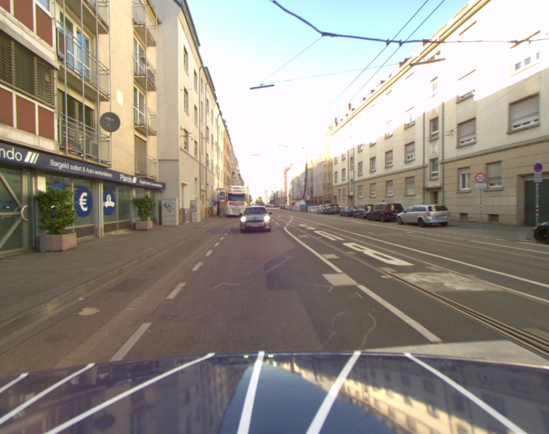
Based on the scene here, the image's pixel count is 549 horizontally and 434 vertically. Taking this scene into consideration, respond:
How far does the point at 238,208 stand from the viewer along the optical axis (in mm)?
33190

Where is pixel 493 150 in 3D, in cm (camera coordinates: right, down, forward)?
(1344, -412, 1799)

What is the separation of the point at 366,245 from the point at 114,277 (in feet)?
28.3

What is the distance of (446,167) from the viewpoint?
22.5 meters

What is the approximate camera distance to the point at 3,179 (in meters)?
7.20

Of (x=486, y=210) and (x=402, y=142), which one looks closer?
(x=486, y=210)

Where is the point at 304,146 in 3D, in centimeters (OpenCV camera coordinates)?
(780, -1918, 7674)

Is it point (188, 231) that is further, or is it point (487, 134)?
point (487, 134)

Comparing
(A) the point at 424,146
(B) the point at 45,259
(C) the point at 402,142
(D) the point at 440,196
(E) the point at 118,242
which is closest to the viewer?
(B) the point at 45,259

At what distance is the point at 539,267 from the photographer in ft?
24.1

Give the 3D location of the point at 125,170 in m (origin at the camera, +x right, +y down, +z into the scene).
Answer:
(-7.62, -2.37, 14.03)

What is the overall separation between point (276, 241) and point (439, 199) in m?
17.0

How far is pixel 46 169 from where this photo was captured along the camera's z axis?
789cm

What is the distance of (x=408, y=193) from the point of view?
28308 millimetres

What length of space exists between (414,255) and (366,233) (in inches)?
252

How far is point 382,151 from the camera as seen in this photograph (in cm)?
3316

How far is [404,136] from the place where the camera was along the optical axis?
1114 inches

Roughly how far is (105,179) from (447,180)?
23.1 metres

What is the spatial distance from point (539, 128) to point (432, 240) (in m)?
9.34

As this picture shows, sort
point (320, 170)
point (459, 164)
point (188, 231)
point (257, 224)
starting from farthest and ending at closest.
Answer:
1. point (320, 170)
2. point (459, 164)
3. point (188, 231)
4. point (257, 224)

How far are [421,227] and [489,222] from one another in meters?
4.03

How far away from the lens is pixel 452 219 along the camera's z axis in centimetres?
1848

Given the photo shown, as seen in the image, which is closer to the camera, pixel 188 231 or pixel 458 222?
pixel 188 231
